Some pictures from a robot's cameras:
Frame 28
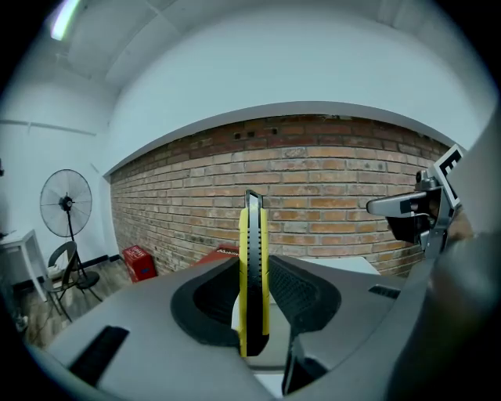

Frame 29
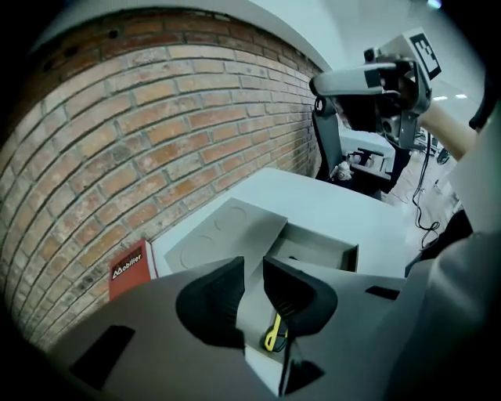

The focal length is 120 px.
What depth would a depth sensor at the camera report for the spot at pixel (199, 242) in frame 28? 66 cm
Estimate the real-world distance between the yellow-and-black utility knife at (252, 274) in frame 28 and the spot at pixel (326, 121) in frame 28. 66 cm
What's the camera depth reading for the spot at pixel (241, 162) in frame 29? 48 cm
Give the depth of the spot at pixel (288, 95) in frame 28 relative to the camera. 36 cm
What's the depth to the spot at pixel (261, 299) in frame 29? 17 cm
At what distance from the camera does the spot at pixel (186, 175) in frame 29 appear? 34 cm
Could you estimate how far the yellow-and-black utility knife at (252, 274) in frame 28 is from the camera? 10 cm
